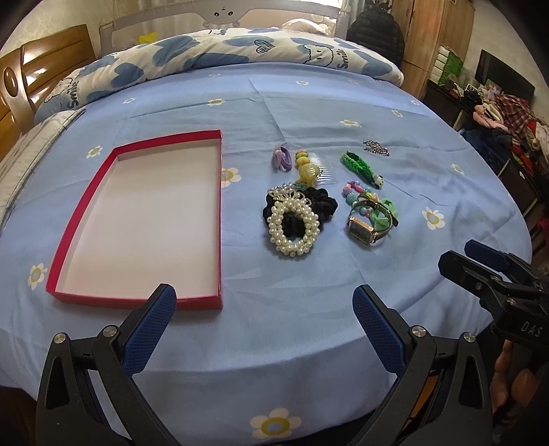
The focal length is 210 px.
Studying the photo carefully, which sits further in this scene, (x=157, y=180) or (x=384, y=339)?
(x=157, y=180)

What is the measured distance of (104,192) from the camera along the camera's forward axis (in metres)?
0.263

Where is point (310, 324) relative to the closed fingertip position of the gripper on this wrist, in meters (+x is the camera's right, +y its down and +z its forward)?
(0.040, 0.051, 0.038)

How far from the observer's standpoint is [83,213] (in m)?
0.221

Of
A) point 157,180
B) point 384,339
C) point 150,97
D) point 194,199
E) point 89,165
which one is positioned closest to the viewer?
point 384,339

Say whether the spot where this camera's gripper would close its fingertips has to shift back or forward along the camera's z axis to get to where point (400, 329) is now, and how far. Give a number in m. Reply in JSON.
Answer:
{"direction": "back", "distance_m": 0.066}

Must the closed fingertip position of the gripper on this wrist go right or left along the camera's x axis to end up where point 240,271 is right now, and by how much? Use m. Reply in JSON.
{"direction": "left", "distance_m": 0.023}

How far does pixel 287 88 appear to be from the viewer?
54.9cm

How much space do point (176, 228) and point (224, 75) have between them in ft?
2.225

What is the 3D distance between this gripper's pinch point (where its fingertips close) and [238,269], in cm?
7.6

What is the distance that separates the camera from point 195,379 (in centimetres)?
13.3

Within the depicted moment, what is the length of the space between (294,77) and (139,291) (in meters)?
0.819

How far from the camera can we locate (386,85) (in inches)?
31.24

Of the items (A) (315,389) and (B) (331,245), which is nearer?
(A) (315,389)

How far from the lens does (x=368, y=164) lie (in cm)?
33.4

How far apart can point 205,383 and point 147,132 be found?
457 mm

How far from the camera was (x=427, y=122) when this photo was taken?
0.549m

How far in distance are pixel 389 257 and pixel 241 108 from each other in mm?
434

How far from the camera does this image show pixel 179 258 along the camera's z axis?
20.5 cm

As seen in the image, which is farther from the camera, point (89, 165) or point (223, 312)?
point (89, 165)

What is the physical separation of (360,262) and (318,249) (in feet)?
0.162

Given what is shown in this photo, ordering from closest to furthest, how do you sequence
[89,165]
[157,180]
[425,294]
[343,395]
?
[343,395]
[425,294]
[157,180]
[89,165]

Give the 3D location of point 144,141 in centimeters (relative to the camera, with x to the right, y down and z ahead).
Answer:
(-21.6, -15.2, 31.5)

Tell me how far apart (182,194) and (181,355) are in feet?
0.649

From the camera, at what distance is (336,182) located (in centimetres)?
29.5

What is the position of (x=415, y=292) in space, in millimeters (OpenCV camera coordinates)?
(166, 74, 183)

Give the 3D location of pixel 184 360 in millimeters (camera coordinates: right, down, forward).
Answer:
(-67, 112, 142)
